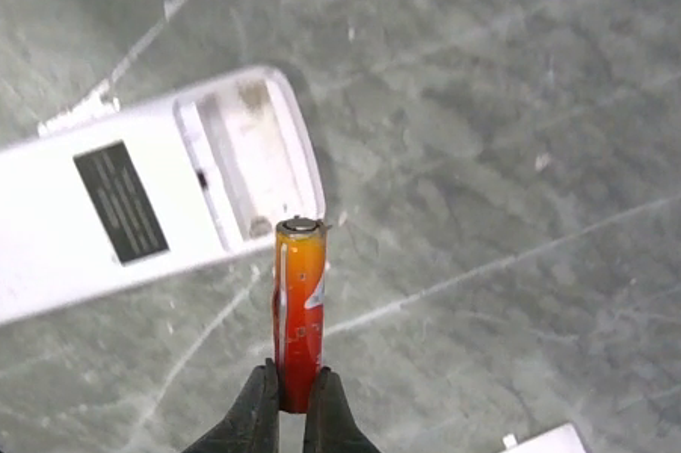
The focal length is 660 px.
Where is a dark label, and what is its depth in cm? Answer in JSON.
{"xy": [106, 166], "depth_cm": 19.9}
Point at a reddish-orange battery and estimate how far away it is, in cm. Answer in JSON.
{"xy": [301, 231], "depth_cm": 12.8}
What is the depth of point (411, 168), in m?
0.217
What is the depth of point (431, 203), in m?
0.221
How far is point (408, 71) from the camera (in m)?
0.206
